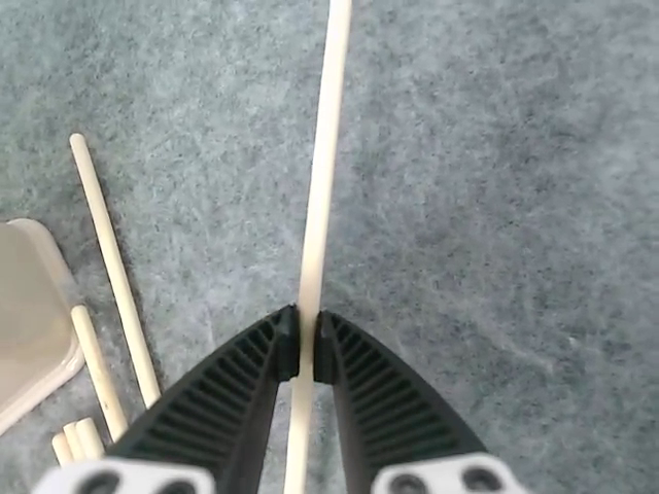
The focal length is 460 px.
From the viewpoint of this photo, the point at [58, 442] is 17 cm away.
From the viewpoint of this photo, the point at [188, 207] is 18 cm away.
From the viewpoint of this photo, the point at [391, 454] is 8 cm away.
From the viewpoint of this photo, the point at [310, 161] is 17 cm away.
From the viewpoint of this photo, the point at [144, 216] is 19 cm away.
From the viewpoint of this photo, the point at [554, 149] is 15 cm away.
